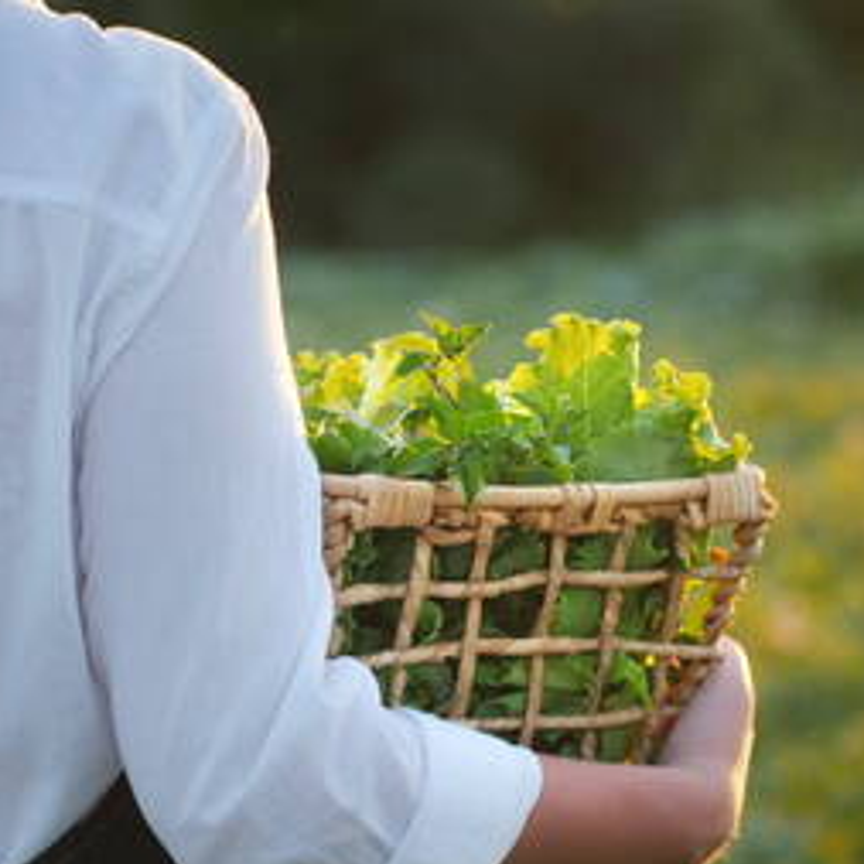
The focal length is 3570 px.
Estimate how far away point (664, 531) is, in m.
1.91
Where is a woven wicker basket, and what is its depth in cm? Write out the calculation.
Location: (558, 524)
Endpoints: (332, 582), (739, 592)
Span in the image = √((739 − 332)² + (592 − 582)²) = 407 px
Actual span ≈ 21.0 cm
Distance from the camera = focal length × actual span / span in the image = 3570 × 21.0 / 407 = 184.2 cm
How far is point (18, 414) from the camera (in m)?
1.61
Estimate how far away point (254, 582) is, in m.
1.62
